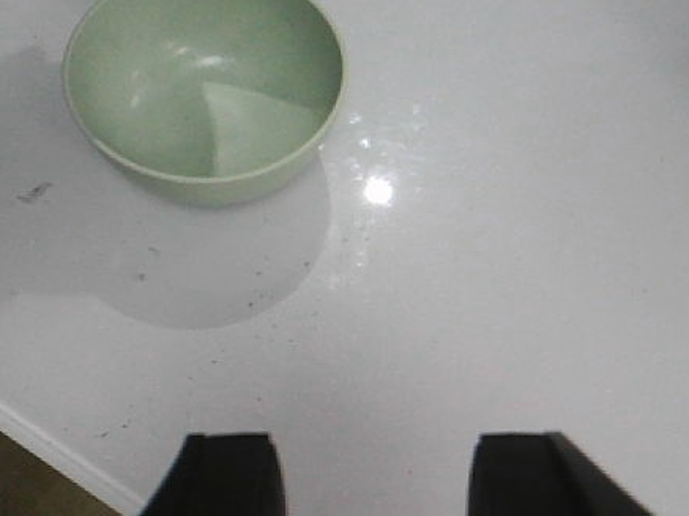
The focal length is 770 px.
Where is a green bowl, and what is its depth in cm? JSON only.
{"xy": [207, 76], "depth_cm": 43.9}
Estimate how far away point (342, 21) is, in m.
0.47
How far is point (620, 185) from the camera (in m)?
0.43
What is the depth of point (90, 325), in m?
0.37
